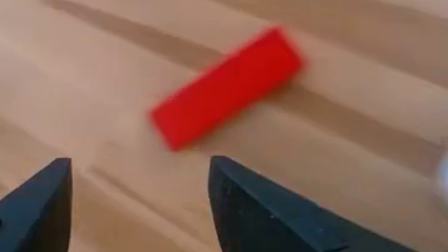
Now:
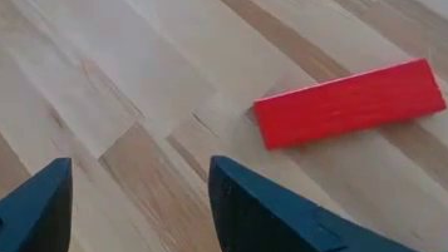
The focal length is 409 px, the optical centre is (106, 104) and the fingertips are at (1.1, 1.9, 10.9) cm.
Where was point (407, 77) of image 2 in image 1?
[271, 43]
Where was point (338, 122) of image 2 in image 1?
[227, 104]
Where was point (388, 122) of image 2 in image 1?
[269, 90]
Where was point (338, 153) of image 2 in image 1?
[238, 133]
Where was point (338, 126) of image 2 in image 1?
[229, 107]
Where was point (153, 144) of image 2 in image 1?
[81, 177]
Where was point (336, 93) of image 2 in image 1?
[218, 77]
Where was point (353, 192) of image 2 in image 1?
[262, 165]
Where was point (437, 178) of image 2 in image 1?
[328, 128]
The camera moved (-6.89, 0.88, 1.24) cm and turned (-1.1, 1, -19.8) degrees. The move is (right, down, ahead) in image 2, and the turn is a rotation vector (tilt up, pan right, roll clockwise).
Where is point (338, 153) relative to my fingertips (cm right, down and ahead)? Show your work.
Same point in image 1: (238, 133)
Lens distortion: small
Without the rotation = (238, 133) rotated by (1.1, -1, 19.8) degrees = (214, 167)
Shift in x = 214 - 338 = -124 px
Pixels from centre = 214 - 106 = 108 px
Depth = (focal length × move right - pixels from centre × move ahead) / shift = (409 × (-6.89) - 108 × 1.24) / (-124) = (-2818.01 - 133.92) / (-124) = -2951.93 / (-124) = 23.8 cm
Right of the camera = (x - centre x) × depth / focal length = (338 - 106) × 23.8 / 409 = 13.5 cm
Down from the camera = (y - centre y) × depth / focal length = (153 - 104) × 23.8 / 409 = 2.9 cm
From the fingertips = (right, down, depth) - fingertips = (13.5, 2.9, 23.8) - (1.1, 1.9, 10.9) = (12.4, 1.0, 12.9) cm
If I closed now, would that point be between the fingertips? no
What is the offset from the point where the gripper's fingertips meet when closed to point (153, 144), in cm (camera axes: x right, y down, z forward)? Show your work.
Same point in image 1: (81, 177)
Lens distortion: small
Without the rotation = (81, 177) rotated by (1.1, -1, 19.8) degrees = (52, 155)
Shift in x = 52 - 153 = -101 px
Pixels from centre = 52 - 106 = -54 px
Depth = (focal length × move right - pixels from centre × move ahead) / shift = (409 × (-6.89) - (-54) × 1.24) / (-101) = (-2818.01 - (-66.96)) / (-101) = -2751.05 / (-101) = 27.2 cm
Right of the camera = (x - centre x) × depth / focal length = (153 - 106) × 27.2 / 409 = 3.1 cm
Down from the camera = (y - centre y) × depth / focal length = (144 - 104) × 27.2 / 409 = 2.7 cm
From the fingertips = (right, down, depth) - fingertips = (3.1, 2.7, 27.2) - (1.1, 1.9, 10.9) = (2.0, 0.8, 16.3) cm
If I closed now, would that point be between the fingertips? no
